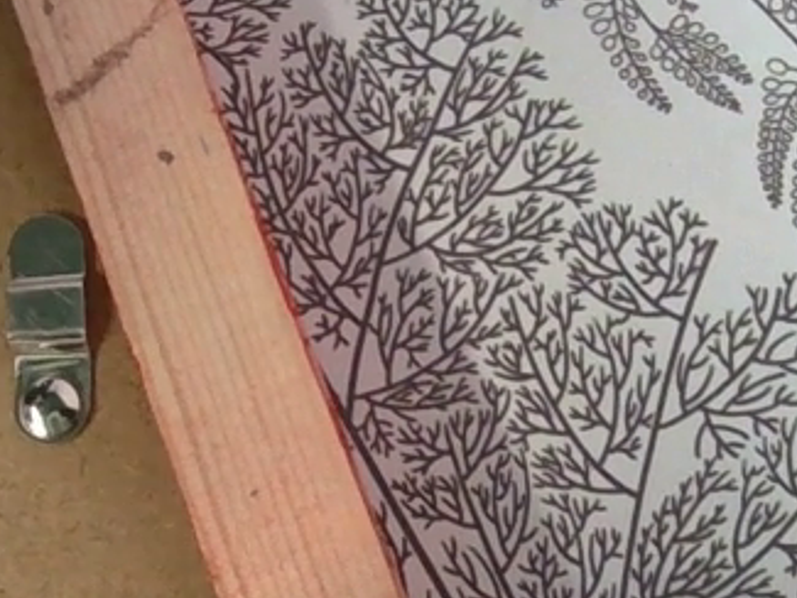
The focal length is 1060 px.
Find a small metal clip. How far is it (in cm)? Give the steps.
Location: (42, 292)
Opposite edges: (40, 217), (56, 440)
Apparent size = sqrt((56 - 40)^2 + (440 - 217)^2) = 224 px
Real size: about 2.3 cm
Depth = focal length * real size / apparent size = 1060 * 2.3 / 224 = 10.9 cm
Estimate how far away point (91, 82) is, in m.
0.10
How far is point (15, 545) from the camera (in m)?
0.10
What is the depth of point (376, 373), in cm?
11.6
